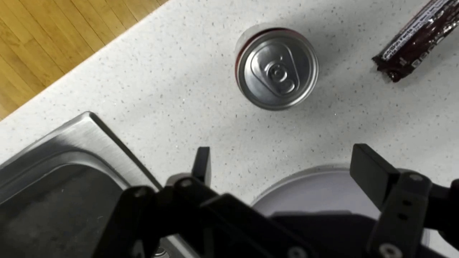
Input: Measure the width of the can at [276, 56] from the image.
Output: 5.5 cm.
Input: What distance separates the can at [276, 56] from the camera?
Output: 17.1 cm.
